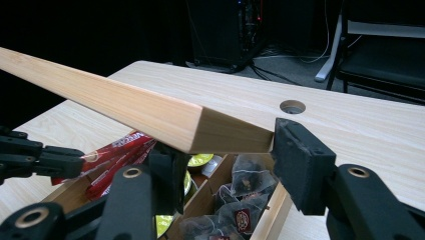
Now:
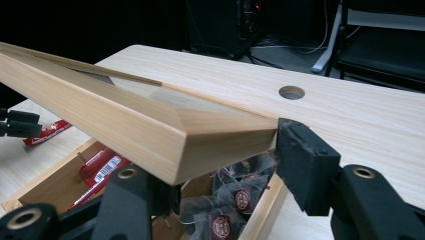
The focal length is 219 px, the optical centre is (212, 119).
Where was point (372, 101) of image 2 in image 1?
[373, 114]
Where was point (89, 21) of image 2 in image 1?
[96, 37]
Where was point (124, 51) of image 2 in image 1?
[129, 67]
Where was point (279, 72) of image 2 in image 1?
[280, 86]
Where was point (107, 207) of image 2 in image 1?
on the gripper
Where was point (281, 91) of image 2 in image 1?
[282, 105]
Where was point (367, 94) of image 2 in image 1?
[367, 107]
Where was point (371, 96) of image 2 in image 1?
[371, 109]
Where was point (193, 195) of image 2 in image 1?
[195, 215]
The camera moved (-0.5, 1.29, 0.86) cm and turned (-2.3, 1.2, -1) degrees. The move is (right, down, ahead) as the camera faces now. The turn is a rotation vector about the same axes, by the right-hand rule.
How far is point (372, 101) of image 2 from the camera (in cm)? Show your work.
In image 1: (373, 114)
Lens distortion: small
With the camera's turn undone = (373, 114) rotated by (2.3, -1.2, 1) degrees = (366, 108)
Disparity in y = 108 − 101 = 7 px, too small to triangulate
Depth ≈ 39.1 cm
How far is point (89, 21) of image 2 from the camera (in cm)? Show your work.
In image 1: (96, 37)
Lens distortion: small
With the camera's turn undone = (96, 37) rotated by (2.3, -1.2, 1) degrees = (90, 24)
Disparity in y = 24 − 21 = 3 px, too small to triangulate
Depth ≈ 124.9 cm
